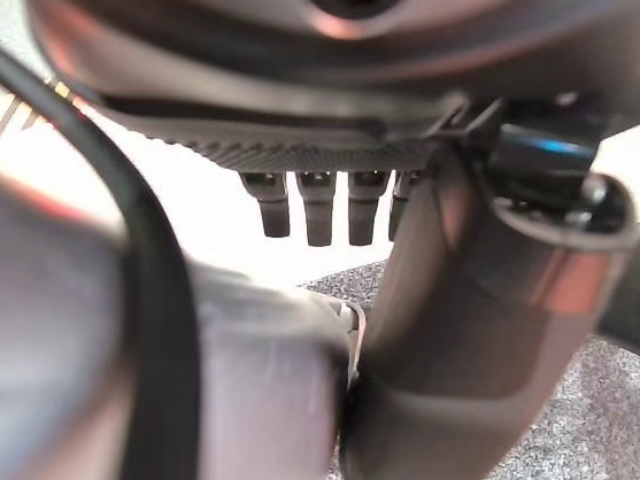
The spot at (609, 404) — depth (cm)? 44.3 cm
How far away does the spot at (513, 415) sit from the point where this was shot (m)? 0.066 m
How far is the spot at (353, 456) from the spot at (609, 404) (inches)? 21.7 in
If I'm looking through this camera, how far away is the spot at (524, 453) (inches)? 17.4 in
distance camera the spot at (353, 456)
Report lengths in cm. 9.1 cm
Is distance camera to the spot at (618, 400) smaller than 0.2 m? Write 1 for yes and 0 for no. 0
